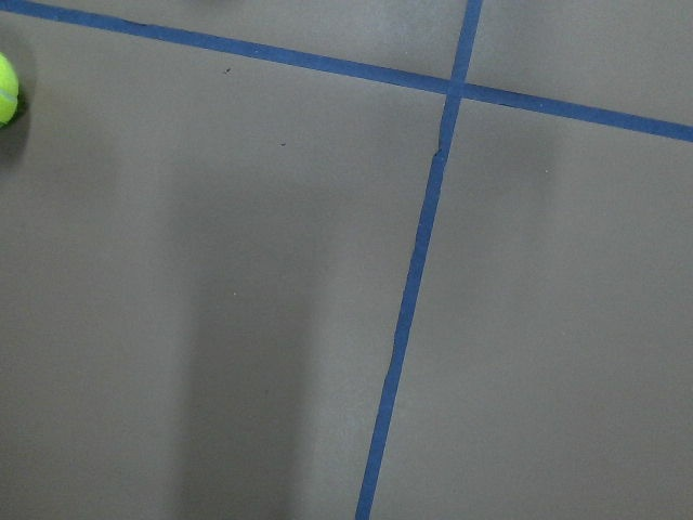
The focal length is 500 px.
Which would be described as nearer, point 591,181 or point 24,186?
point 591,181

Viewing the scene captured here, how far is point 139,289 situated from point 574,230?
1.020 feet

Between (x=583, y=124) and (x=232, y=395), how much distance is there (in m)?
0.311

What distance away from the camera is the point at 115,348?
367 mm

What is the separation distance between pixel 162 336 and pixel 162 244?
67 mm

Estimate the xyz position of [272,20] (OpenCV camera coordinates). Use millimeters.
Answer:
(-53, -166, 349)

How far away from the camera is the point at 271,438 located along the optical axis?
1.193 ft

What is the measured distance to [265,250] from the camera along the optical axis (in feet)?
1.171

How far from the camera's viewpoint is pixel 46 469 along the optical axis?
375 mm

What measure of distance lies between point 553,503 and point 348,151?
0.288m

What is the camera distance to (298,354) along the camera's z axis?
1.179 ft

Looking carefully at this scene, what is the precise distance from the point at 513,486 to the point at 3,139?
1.461 feet

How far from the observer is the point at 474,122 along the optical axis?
1.130 ft

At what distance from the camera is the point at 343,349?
0.357 meters

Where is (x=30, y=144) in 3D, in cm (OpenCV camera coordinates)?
(-23.1, -8.3, 36.4)

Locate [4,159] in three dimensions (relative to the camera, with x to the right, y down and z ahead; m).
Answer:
(-0.251, -0.072, 0.365)

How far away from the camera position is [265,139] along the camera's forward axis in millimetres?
353

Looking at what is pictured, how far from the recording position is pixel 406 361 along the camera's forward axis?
1.164 feet

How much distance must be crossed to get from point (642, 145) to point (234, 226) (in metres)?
0.286

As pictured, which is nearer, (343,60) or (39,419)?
(343,60)
